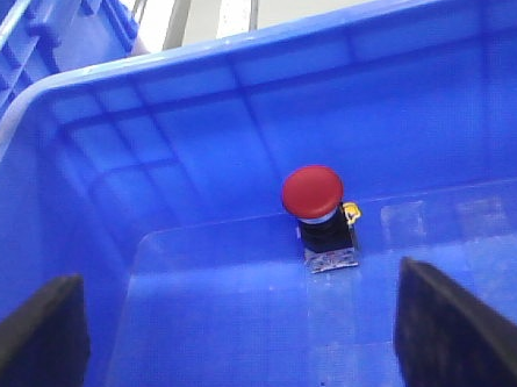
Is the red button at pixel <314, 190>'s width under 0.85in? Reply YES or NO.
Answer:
NO
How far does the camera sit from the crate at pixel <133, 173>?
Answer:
around 16.5in
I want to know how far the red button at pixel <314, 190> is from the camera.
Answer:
around 13.7in
